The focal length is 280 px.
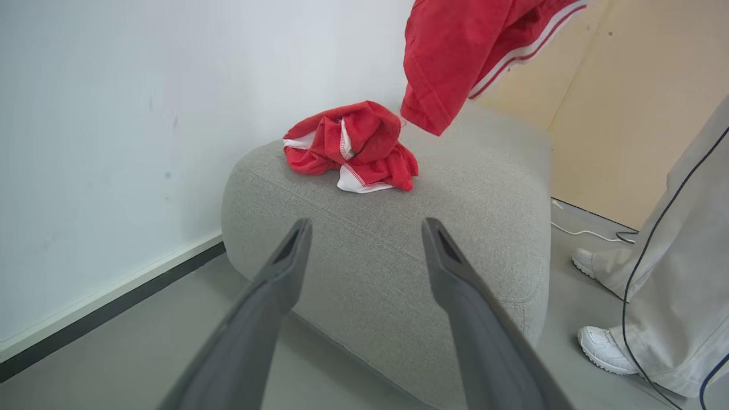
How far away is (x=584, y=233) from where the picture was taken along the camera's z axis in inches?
45.52

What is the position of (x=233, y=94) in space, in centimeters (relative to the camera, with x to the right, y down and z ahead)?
(-27.3, -25.3, 55.6)

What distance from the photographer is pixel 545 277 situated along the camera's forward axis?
395 mm

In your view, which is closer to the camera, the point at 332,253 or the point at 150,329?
the point at 332,253

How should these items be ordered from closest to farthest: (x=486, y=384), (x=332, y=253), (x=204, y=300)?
(x=486, y=384) → (x=332, y=253) → (x=204, y=300)

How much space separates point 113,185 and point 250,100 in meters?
0.31

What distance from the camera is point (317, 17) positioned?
25.52 inches

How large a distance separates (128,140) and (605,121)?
4.755ft

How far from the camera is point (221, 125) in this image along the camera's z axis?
1.856 feet

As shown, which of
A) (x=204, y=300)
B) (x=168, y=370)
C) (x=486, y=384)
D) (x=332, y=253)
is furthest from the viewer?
(x=204, y=300)

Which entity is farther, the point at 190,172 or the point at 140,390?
the point at 190,172

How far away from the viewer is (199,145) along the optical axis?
542 mm

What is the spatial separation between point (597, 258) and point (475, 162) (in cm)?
66.3

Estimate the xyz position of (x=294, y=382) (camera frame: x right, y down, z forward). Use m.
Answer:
(-0.134, 0.309, 0.506)

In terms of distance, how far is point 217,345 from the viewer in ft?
0.20

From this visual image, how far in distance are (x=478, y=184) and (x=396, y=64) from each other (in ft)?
2.53

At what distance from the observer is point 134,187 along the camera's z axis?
18.46 inches

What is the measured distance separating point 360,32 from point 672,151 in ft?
4.13

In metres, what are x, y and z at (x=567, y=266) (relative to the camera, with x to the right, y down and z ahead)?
(0.708, 0.171, 0.950)

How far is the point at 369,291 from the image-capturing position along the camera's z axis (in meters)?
0.39

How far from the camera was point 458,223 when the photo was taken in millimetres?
400

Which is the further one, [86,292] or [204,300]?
[204,300]

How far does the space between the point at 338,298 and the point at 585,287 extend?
0.88 m
